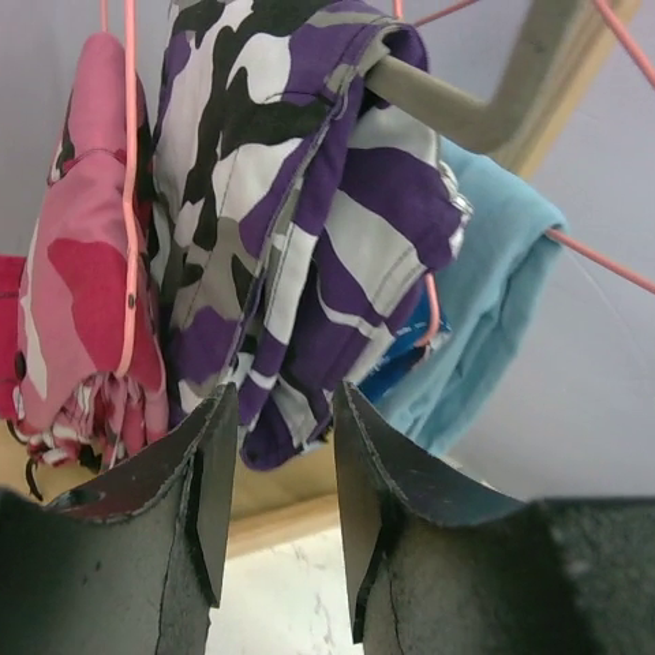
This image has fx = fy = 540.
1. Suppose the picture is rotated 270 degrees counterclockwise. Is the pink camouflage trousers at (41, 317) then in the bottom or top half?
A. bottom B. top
B
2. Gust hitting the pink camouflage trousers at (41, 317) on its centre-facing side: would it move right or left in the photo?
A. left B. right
A
